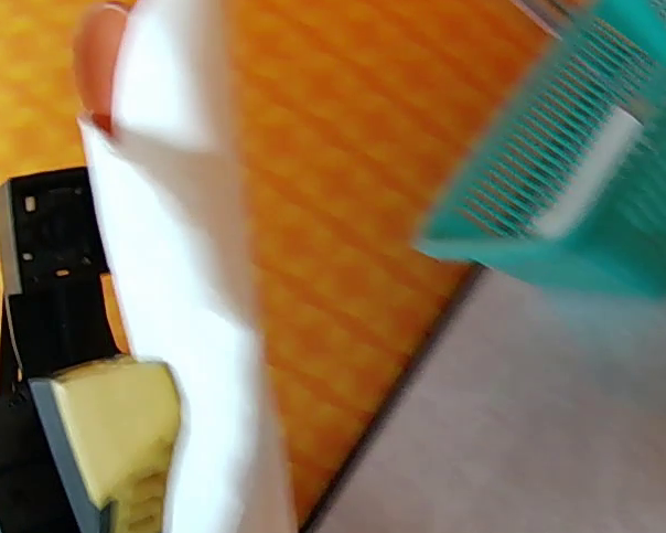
- more distant: the surface at [87, 206] or the surface at [204, 9]: The surface at [87, 206].
- farther object (the surface at [633, 171] | the surface at [270, 103]): The surface at [270, 103].
- the surface at [630, 145] camera distance: 39.6 cm.
- the surface at [534, 121] z-depth: 65.2 cm.
- the surface at [244, 482] camera depth: 15.1 cm.
- direct distance the surface at [87, 206]–the surface at [633, 171]: 30.3 cm.
- Euclidean the surface at [204, 9]–the surface at [534, 121]: 53.6 cm.
- measured distance the surface at [630, 145] to the surface at [270, 103]: 45.9 cm.
